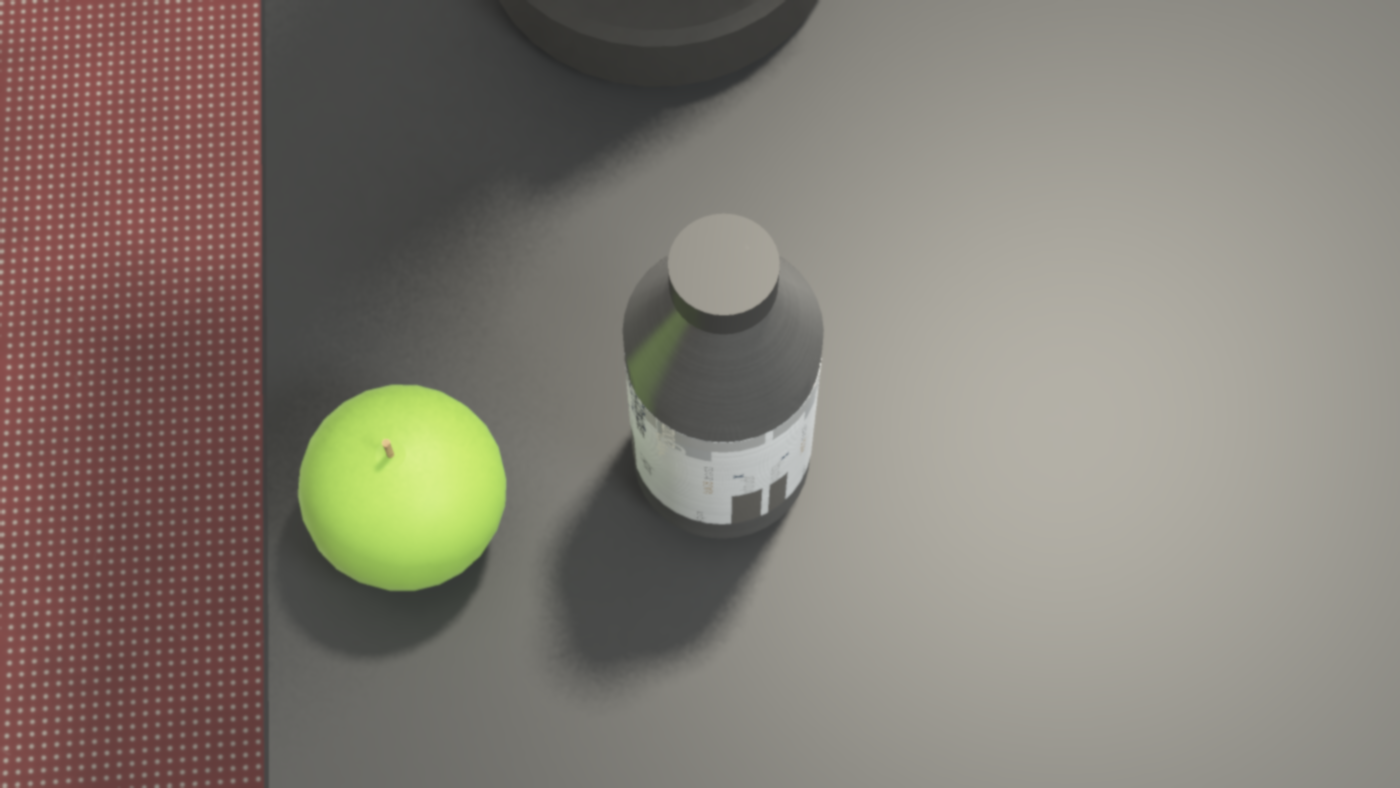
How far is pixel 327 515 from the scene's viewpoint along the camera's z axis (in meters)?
0.695

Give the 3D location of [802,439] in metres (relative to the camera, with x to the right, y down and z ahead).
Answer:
(0.031, 0.014, 0.696)

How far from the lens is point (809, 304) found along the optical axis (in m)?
0.654

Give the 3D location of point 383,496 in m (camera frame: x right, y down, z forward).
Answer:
(-0.094, 0.031, 0.688)

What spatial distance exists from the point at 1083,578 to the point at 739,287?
0.615 ft

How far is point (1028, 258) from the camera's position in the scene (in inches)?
30.69

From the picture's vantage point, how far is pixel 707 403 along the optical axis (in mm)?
644

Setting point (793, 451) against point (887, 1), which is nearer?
point (793, 451)

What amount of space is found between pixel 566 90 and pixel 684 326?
199 millimetres

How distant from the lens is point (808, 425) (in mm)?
694

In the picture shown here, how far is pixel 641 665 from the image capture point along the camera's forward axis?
0.727m

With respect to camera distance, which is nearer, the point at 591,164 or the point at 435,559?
the point at 435,559

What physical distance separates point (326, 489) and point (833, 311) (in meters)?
0.185

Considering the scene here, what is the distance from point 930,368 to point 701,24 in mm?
139

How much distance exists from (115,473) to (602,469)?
36.51 inches

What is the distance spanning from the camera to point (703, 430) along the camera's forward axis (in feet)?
2.147

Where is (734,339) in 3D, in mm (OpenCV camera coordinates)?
(9, -15, 629)

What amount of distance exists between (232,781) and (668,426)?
0.939m

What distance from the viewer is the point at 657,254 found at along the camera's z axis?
781 mm

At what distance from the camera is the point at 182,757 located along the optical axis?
1525 millimetres
